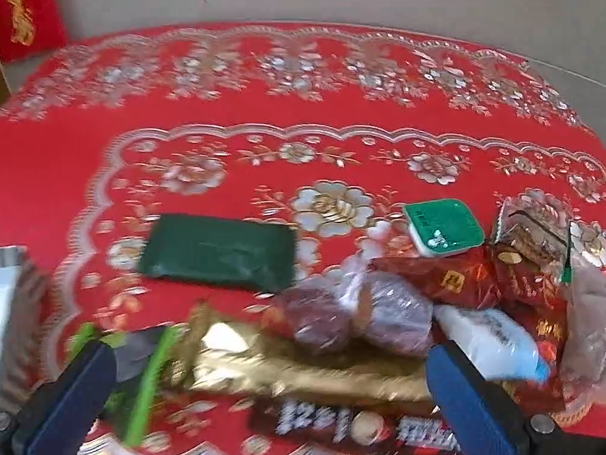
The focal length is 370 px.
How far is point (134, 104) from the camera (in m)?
0.347
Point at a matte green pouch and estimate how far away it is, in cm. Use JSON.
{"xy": [189, 248], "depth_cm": 22.4}
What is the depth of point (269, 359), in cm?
16.5
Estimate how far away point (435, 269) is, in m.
0.184
